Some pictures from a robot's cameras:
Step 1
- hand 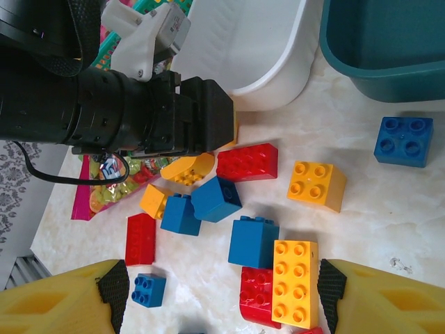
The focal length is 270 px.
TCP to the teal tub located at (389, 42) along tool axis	19.4cm.
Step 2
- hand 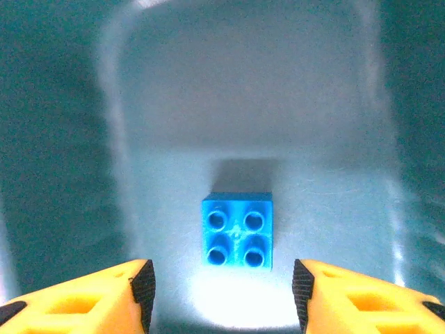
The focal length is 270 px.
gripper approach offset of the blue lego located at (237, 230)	2.6cm.
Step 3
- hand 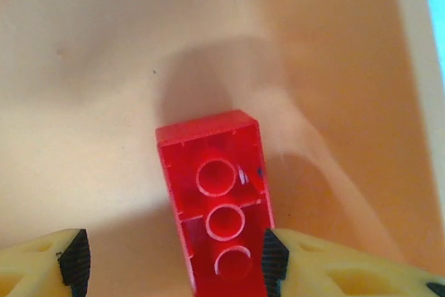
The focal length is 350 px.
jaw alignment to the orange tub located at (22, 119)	Left by 5.6cm, up by 1.5cm.
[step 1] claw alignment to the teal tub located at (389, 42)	Right by 14.7cm, up by 7.0cm.
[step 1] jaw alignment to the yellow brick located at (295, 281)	Right by 5.7cm, down by 10.0cm.
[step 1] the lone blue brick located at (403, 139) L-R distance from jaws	Right by 13.1cm.
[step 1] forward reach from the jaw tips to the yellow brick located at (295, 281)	8.6cm.
